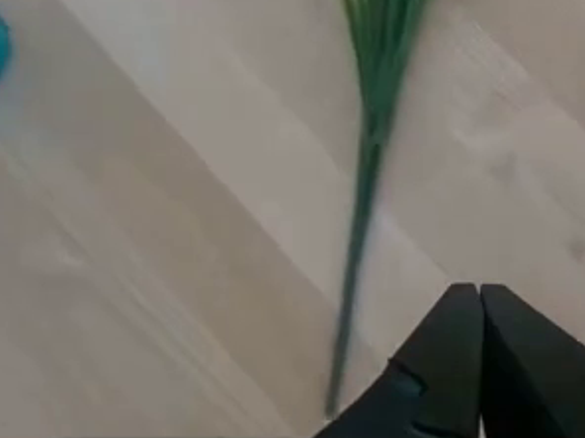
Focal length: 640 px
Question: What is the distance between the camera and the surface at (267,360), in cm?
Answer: 29.1 centimetres

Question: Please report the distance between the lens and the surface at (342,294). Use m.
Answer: 0.288 metres

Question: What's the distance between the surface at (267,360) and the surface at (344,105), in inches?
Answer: 4.8 inches

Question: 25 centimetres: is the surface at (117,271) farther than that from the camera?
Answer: yes

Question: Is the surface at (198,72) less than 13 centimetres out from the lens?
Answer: no

